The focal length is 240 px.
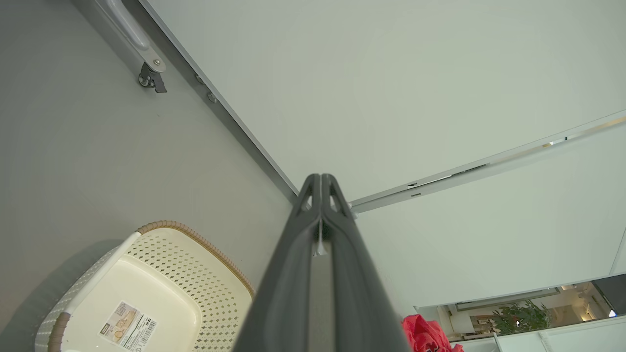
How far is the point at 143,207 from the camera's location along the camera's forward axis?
491mm

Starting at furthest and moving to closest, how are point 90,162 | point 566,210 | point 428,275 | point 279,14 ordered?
point 428,275 → point 566,210 → point 279,14 → point 90,162

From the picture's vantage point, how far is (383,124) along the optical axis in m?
0.725

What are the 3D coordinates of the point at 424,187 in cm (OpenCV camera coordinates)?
(40.3, 6.5, 86.3)

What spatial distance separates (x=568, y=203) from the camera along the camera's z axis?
83.9cm

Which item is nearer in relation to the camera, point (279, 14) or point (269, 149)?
point (279, 14)

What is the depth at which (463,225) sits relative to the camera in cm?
96.2

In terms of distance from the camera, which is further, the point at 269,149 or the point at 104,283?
the point at 269,149

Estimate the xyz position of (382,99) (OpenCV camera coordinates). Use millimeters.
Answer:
(197, -198, 677)

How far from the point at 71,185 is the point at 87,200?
0.119 ft

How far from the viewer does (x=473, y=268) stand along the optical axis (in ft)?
3.733

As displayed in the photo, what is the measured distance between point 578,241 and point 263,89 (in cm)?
142.0

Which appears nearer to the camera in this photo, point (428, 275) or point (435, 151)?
point (435, 151)

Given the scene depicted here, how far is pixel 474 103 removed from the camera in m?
0.659

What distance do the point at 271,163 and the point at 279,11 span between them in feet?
1.520

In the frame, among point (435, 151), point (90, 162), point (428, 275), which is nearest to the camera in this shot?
point (90, 162)

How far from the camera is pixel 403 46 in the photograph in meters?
0.589

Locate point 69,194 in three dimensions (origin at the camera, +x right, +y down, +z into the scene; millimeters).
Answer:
(-418, 44, 389)

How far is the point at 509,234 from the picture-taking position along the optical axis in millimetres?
969

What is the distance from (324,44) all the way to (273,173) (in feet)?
1.713

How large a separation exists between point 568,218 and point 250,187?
48.09 inches

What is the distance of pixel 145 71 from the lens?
0.549 metres

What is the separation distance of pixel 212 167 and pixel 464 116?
74.7cm
